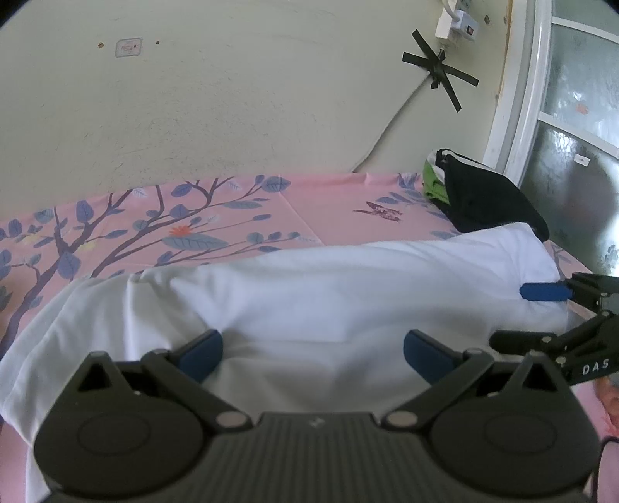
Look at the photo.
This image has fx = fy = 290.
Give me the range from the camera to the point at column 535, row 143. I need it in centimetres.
51.6
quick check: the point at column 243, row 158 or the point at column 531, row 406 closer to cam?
point at column 531, row 406
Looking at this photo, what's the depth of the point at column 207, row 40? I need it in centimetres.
27.6
